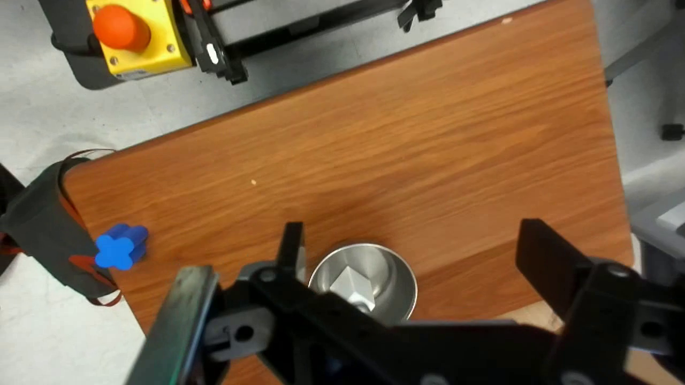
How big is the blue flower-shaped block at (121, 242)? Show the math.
Actual size ~ 4.9 cm
Edge pixels: (119, 269), (123, 224)
Apparent size = sqrt((123 - 119)**2 + (269 - 224)**2) = 45 px
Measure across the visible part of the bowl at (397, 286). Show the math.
Actual size ~ 11.3 cm
Edge pixels: (324, 257), (415, 299)
Apparent size = sqrt((415 - 324)**2 + (299 - 257)**2) = 100 px
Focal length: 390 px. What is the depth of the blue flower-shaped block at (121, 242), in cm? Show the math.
Distance = focal length * actual size / apparent size = 390 * 4.9 / 45 = 42.5 cm
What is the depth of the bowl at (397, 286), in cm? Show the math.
Distance = focal length * actual size / apparent size = 390 * 11.3 / 100 = 44.1 cm
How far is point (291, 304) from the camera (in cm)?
10.0
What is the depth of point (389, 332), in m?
0.085
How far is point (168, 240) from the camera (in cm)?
43.9
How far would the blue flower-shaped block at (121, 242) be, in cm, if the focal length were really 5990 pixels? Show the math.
Distance = focal length * actual size / apparent size = 5990 * 4.9 / 45 = 652.2 cm
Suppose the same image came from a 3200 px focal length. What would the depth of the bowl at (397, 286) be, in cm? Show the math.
Distance = focal length * actual size / apparent size = 3200 * 11.3 / 100 = 361.6 cm
